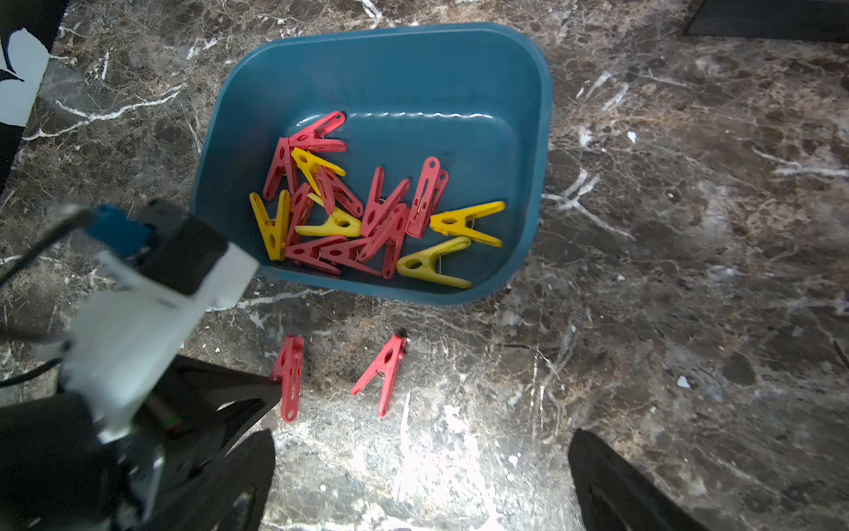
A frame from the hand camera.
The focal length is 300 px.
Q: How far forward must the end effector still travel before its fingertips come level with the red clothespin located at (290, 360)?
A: 0.107 m
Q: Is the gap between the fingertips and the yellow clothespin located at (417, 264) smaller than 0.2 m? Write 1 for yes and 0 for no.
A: 1
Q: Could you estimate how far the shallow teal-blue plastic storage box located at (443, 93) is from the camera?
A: 0.231 m
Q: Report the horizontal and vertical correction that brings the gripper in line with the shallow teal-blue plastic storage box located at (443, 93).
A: right: 0.016 m; up: 0.101 m
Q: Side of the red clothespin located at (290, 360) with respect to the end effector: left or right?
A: left
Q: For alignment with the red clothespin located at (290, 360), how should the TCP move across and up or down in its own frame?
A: left: 0.097 m; down: 0.065 m
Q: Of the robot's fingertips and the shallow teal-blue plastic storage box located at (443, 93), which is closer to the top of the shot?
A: the shallow teal-blue plastic storage box located at (443, 93)
